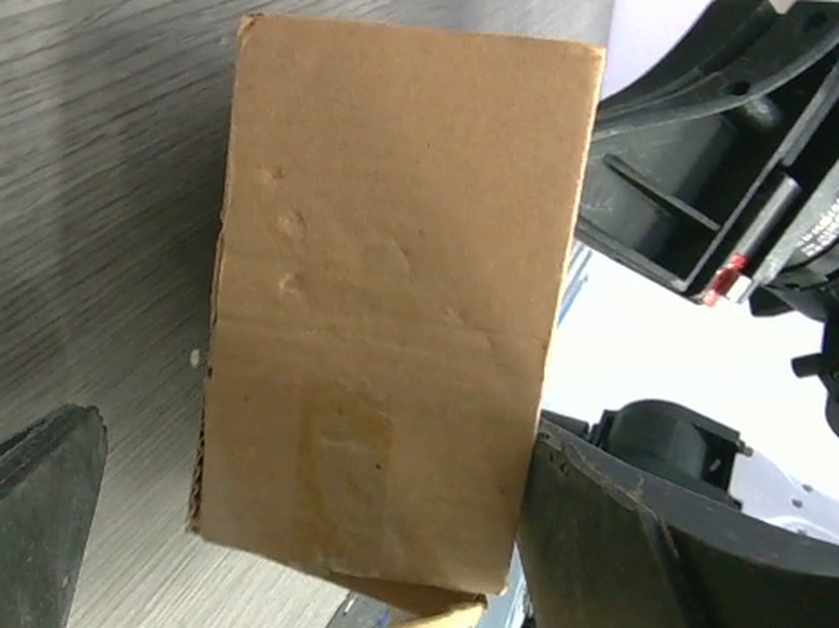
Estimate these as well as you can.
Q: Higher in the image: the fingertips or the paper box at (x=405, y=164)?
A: the paper box at (x=405, y=164)
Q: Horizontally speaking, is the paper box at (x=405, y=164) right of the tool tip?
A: yes
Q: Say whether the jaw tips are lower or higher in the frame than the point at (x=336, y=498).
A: higher
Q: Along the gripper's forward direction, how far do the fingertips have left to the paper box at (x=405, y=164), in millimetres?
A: about 16 mm
